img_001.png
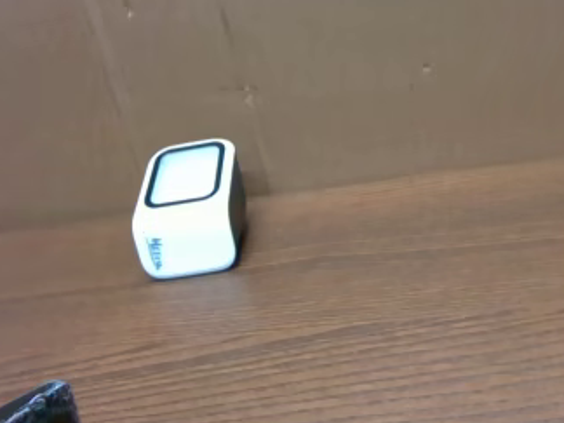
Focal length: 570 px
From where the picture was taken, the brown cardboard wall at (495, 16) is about 53.5 centimetres away.
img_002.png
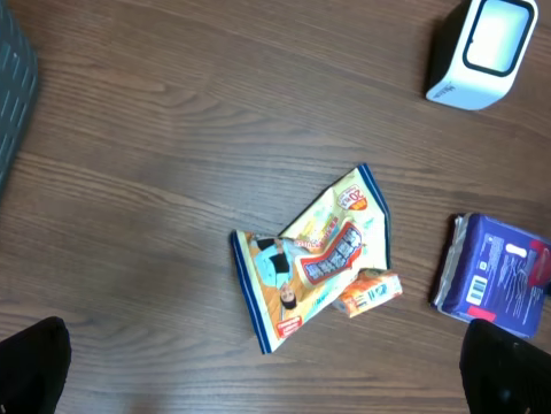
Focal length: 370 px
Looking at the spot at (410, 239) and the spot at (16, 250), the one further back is the spot at (410, 239).
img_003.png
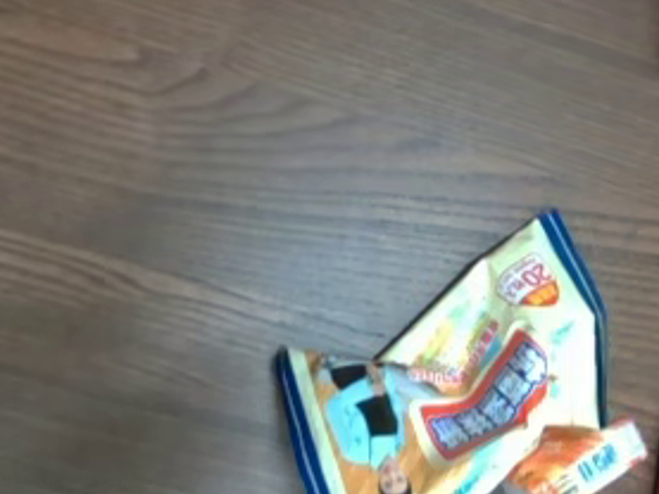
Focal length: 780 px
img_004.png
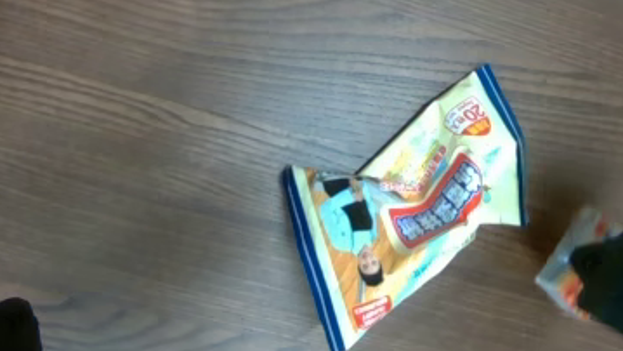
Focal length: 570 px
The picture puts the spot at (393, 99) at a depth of 46.6 centimetres.
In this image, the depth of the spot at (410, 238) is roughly 41.1 centimetres.
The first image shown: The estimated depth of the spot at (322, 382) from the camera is 36.8 centimetres.
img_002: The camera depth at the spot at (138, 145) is 43.4 centimetres.
